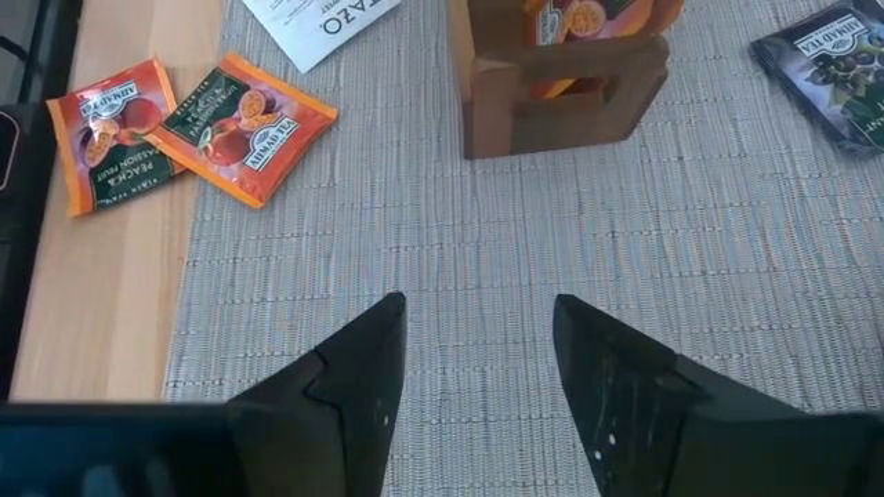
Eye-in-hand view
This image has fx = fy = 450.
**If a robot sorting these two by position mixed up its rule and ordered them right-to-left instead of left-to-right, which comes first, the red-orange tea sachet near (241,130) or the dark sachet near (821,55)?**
the dark sachet

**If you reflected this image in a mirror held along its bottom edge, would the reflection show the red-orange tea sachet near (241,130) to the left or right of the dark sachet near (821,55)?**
left

